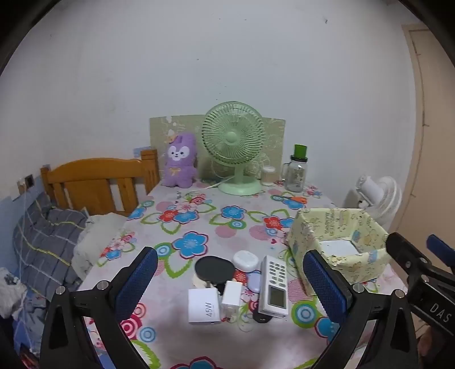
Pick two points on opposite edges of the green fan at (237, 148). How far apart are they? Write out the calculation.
Real span ≈ 18.0 cm
Edge pixels: (206, 148), (262, 148)
Span in pixels = 262 - 206 = 56 px
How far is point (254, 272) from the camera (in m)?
0.31
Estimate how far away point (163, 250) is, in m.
0.36
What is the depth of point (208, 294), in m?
0.23
